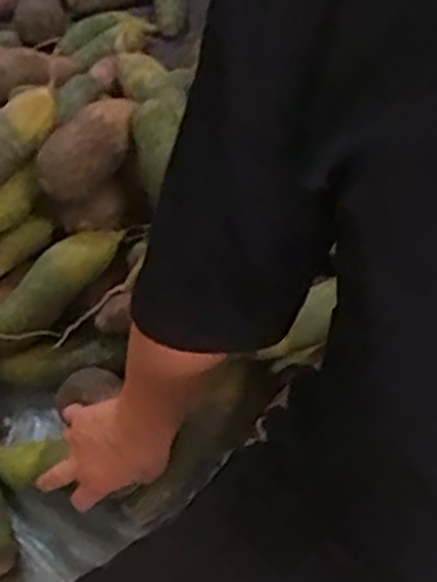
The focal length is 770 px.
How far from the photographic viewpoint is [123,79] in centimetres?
102.3

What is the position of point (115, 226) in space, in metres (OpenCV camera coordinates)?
(-0.119, -0.071, 0.892)

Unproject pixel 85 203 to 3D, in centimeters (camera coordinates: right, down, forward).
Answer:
(-14.9, -9.6, 87.4)

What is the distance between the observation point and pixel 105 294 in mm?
849

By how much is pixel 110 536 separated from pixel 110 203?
36.9 centimetres

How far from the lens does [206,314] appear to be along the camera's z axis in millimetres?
406

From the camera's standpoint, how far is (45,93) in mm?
864

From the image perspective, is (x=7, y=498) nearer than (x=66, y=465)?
No

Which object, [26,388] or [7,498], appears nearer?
[7,498]

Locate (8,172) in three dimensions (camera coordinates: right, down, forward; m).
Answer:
(-0.230, -0.129, 0.857)

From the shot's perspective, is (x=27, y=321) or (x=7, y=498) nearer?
(x=7, y=498)

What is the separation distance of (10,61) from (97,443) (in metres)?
0.55

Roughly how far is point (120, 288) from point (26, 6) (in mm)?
646

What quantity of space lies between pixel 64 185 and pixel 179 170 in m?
0.49

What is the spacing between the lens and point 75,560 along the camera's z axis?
752mm

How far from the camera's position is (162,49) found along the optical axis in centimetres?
139.5

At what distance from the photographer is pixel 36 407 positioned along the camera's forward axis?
2.801 ft

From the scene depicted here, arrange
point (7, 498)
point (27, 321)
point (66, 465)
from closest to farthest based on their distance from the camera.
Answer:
point (66, 465), point (7, 498), point (27, 321)

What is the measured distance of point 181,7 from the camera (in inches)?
56.04

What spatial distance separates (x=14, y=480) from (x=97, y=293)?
0.23 m

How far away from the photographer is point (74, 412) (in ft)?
2.23

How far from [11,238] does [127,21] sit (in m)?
0.62

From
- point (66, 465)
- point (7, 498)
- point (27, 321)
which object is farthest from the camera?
point (27, 321)
